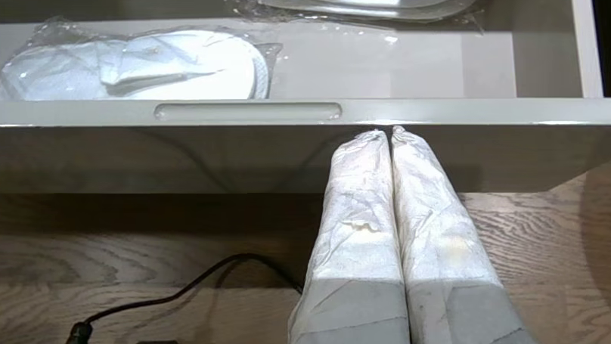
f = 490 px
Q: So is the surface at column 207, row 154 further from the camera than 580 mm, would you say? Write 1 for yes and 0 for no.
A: 0
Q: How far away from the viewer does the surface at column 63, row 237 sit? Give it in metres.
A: 0.938 m
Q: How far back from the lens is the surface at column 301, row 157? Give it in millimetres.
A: 382 mm
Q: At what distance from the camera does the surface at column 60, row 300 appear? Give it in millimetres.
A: 909 mm
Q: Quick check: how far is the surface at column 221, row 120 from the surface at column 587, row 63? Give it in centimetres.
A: 27.6 cm
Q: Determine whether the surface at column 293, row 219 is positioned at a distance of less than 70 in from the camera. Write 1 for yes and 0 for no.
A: 1
